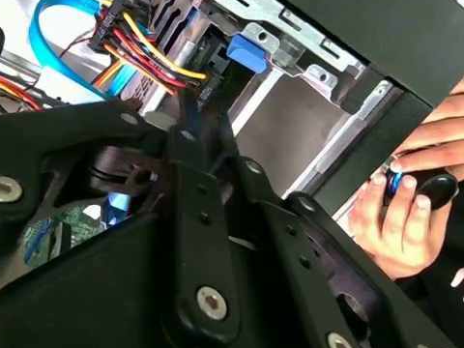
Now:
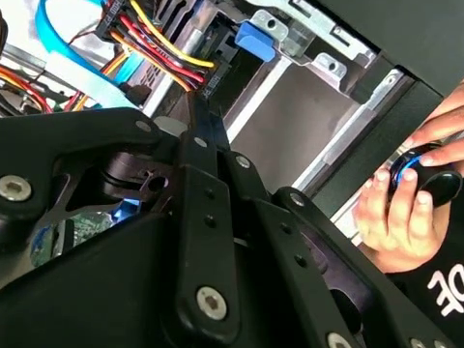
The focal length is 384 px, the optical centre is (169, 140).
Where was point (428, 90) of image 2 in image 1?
[418, 101]
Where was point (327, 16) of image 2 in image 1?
[316, 30]
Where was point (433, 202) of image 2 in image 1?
[432, 206]
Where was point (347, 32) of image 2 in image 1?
[337, 45]
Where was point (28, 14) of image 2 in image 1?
[26, 22]
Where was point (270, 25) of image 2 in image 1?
[261, 38]
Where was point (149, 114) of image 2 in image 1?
hidden
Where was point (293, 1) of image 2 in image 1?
[283, 15]
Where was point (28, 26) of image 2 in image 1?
[25, 33]
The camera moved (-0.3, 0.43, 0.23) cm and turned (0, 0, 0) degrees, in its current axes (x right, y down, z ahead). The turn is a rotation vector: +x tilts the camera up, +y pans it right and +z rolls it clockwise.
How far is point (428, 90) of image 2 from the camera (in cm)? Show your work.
In image 1: (418, 101)
Lens distortion: small
Without the rotation = (418, 101) rotated by (0, 0, 0) degrees = (418, 101)
Disparity in y = 101 - 90 = 11 px
Pixels from centre = 101 - 140 = -39 px
Depth = (focal length × move down - pixels from centre × move ahead) / disparity = (384 × 0.43 - (-39) × 0.23) / 11 = (165.12 - (-8.97)) / 11 = 174.09 / 11 = 15.8 cm
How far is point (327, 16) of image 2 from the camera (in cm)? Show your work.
In image 1: (316, 30)
Lens distortion: small
Without the rotation = (316, 30) rotated by (0, 0, 0) degrees = (316, 30)
Disparity in y = 30 - 16 = 14 px
Pixels from centre = 30 - 140 = -110 px
Depth = (focal length × move down - pixels from centre × move ahead) / disparity = (384 × 0.43 - (-110) × 0.23) / 14 = (165.12 - (-25.3)) / 14 = 190.42 / 14 = 13.6 cm
